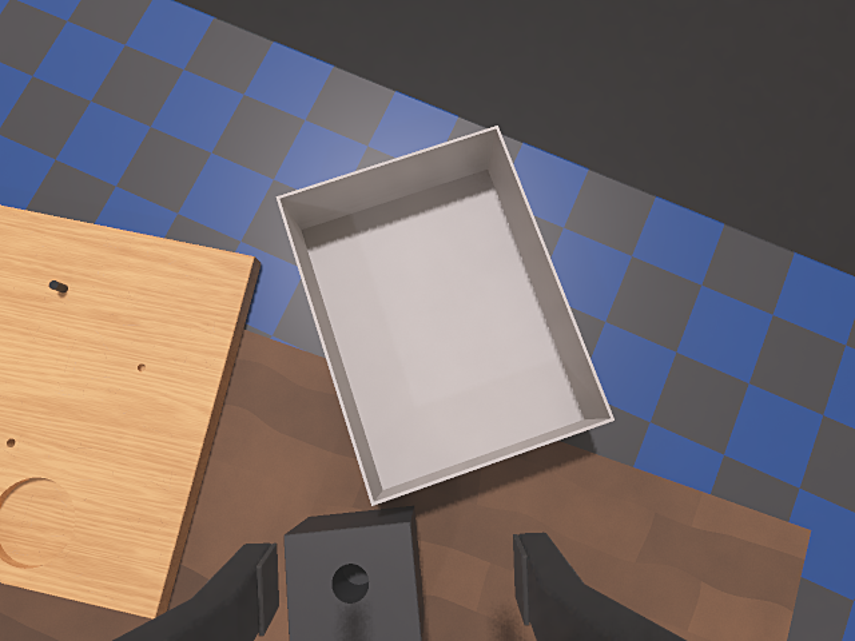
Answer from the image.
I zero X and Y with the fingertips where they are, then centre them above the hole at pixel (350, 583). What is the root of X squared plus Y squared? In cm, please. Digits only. 5
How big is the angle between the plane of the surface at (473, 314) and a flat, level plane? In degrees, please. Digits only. 0
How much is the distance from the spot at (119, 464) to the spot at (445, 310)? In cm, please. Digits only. 21
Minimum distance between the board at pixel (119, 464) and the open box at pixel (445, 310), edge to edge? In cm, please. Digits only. 3
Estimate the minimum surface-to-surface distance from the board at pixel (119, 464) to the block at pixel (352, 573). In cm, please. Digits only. 7
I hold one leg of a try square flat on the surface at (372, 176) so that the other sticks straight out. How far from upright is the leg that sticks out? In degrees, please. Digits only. 90
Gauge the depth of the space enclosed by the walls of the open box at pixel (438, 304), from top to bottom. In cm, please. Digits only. 5
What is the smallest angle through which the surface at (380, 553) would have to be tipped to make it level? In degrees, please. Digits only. 0
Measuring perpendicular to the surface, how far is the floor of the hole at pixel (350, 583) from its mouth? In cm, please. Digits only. 3
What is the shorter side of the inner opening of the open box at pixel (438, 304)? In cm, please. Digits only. 13
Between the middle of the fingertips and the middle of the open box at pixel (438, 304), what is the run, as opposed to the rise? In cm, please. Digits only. 10
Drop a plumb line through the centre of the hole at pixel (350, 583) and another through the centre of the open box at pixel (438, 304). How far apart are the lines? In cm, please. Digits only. 15
